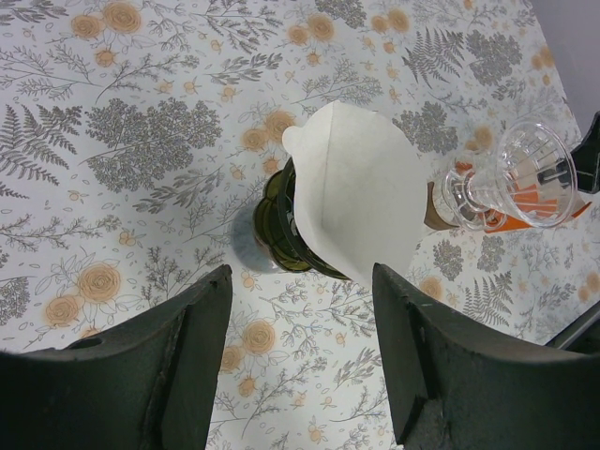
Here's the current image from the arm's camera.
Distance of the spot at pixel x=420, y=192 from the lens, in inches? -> Looking through the camera, the spot at pixel x=420, y=192 is about 9 in away.
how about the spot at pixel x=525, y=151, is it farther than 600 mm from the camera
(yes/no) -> no
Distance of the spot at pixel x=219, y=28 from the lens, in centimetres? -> From the viewpoint of this photo, the spot at pixel x=219, y=28 is 47 cm away.
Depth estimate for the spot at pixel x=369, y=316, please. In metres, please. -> From the lens, the spot at pixel x=369, y=316 is about 0.49 m away.
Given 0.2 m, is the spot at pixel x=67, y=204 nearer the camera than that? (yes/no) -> no
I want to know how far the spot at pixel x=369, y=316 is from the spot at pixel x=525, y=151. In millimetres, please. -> The straight-line distance between the spot at pixel x=369, y=316 and the spot at pixel x=525, y=151 is 269 mm.
